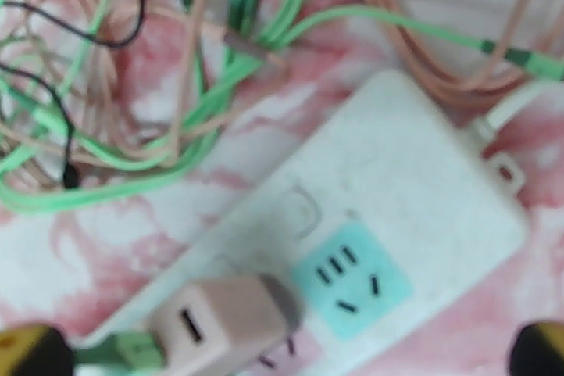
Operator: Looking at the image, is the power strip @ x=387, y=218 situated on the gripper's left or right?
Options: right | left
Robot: right
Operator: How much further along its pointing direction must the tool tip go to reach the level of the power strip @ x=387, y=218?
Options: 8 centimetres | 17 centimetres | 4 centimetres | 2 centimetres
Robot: 8 centimetres
